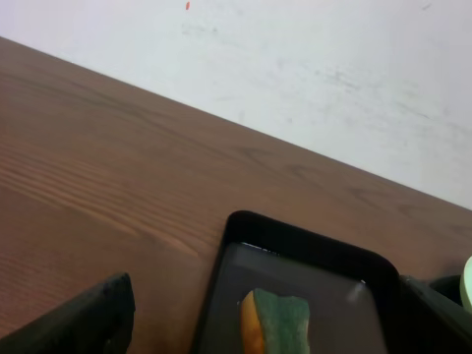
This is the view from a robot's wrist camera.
4 cm forward along the gripper axis — would that still leave it short of the sponge at column 275, row 320?
Answer: yes
how do i move the hand so it points straight at the sponge at column 275, row 320, left/right and up/down
Answer: right 1.0 cm; down 13.5 cm
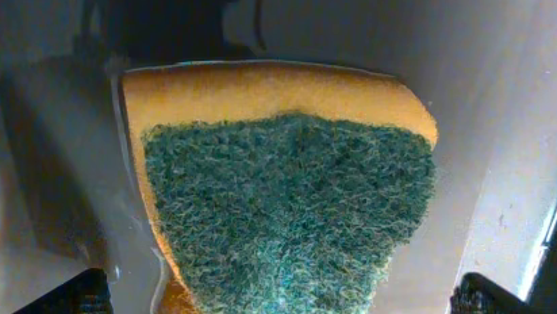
how do i move the hand so it points straight at the green-and-yellow sponge at column 287, row 219, left/right and up/down
Answer: right 0.1 cm; up 2.3 cm
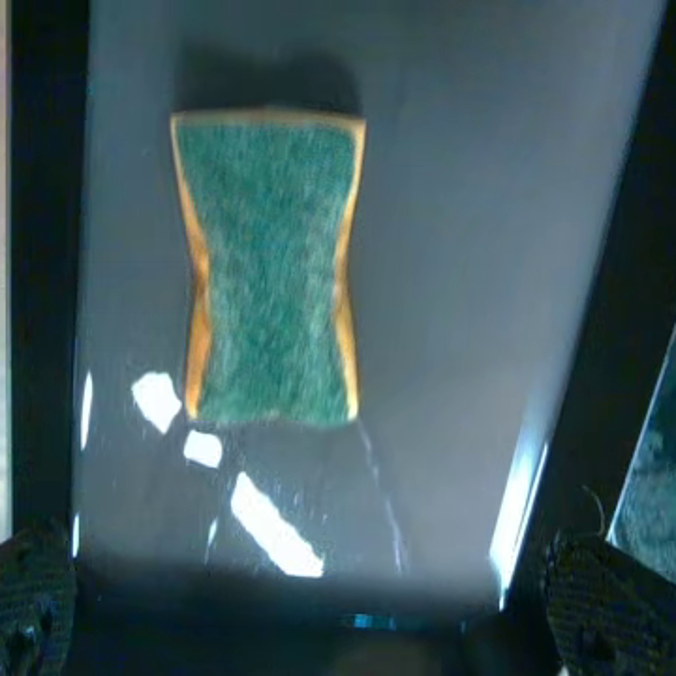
how do i move the hand so it points straight at the green-faced sponge at column 269, row 269, left/right and up/down
Answer: left 1.2 cm; up 1.3 cm
